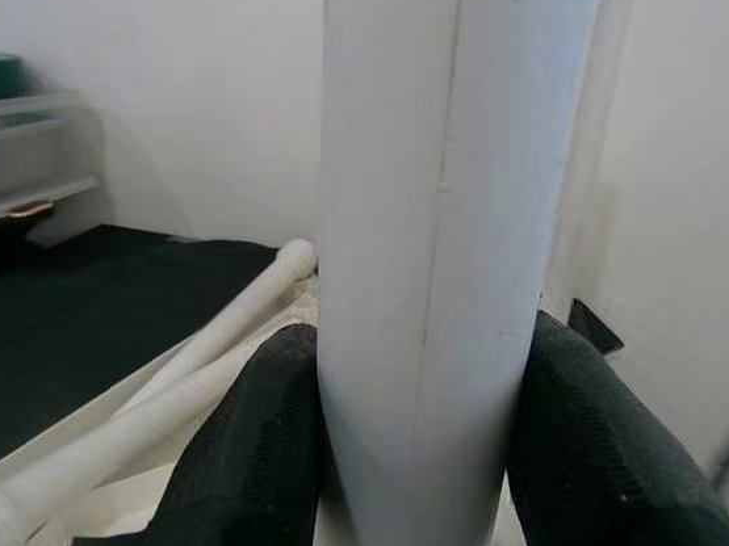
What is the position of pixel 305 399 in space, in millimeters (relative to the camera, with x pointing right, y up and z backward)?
(-8, -18, -73)

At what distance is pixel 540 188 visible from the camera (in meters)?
0.064

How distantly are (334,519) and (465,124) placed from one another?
0.062 m

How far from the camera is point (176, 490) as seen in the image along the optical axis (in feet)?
0.195

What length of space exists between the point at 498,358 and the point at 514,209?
20 mm

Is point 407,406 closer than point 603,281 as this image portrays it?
Yes

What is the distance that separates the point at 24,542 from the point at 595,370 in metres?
0.357

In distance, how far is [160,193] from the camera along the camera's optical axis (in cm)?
83.5

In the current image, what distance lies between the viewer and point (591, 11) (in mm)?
61

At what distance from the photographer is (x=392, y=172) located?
0.062 metres

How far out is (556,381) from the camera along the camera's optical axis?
0.071 metres

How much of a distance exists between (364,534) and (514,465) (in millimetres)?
25

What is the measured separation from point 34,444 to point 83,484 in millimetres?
67

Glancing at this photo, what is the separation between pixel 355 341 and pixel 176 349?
0.492 metres

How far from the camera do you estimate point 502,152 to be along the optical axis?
60mm

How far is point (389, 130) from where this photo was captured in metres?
0.061

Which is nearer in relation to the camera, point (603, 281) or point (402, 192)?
point (402, 192)

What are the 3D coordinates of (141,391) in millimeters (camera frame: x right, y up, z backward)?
(-194, -104, -454)

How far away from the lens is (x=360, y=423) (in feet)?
0.236

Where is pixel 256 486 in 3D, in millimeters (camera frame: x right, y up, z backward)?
(-12, -24, -58)

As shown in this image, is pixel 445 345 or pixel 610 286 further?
pixel 610 286
